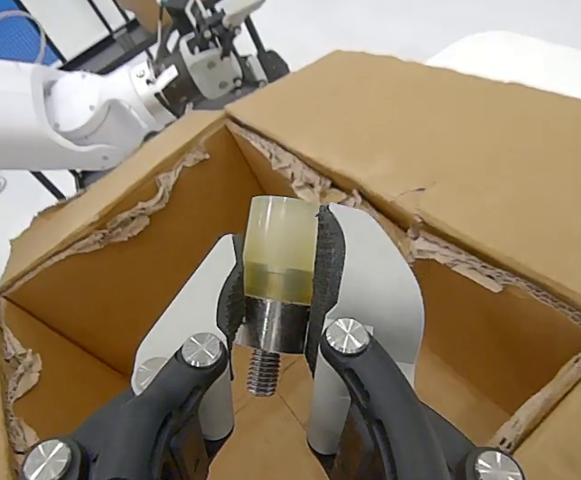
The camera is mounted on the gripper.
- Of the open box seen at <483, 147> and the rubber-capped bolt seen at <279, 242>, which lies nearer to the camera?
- Going with the rubber-capped bolt.
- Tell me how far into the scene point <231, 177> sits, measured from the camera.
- That's 35.0 centimetres.
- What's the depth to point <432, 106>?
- Close to 24.8 centimetres.
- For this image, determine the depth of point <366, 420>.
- Maybe 7.7 centimetres.
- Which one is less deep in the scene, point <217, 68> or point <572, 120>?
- Point <572, 120> is the nearer one.
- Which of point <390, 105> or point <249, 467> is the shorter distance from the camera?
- I'd say point <390, 105>.
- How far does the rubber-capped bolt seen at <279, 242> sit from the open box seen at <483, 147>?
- About 14.3 centimetres.
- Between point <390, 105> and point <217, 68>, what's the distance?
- Around 26.0 centimetres.
